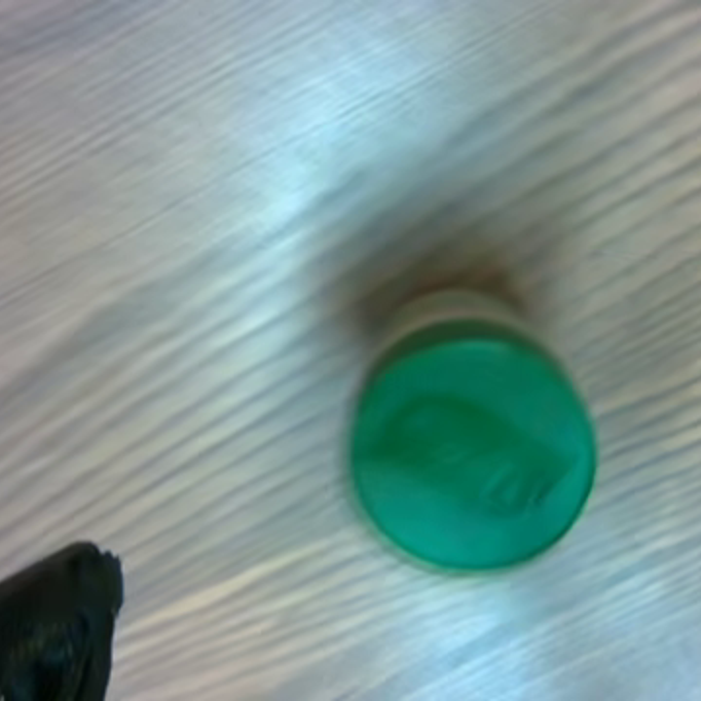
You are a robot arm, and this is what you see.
[INFO] lateral correction for the green-lidded jar at 472,446 (inches; use signs: + is right): +0.3
[INFO] end effector advance needed to reach the green-lidded jar at 472,446 (inches): 2.5
